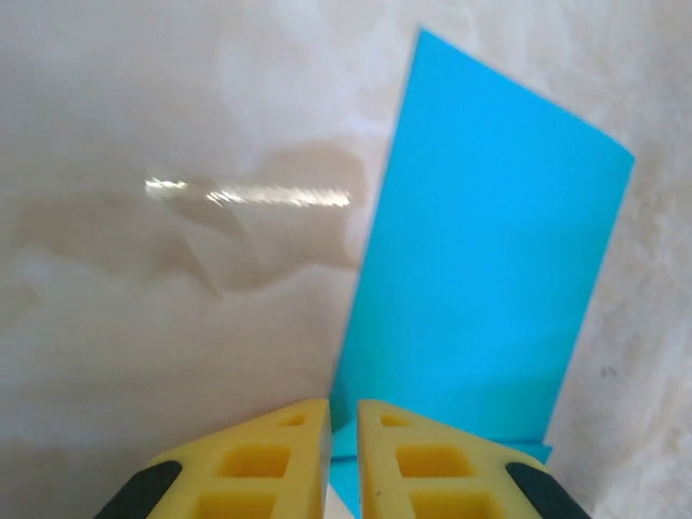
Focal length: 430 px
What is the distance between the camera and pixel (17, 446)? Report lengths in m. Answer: About 0.062 metres
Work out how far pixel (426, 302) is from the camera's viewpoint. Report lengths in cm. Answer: About 10.4 centimetres
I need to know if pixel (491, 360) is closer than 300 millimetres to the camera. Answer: Yes
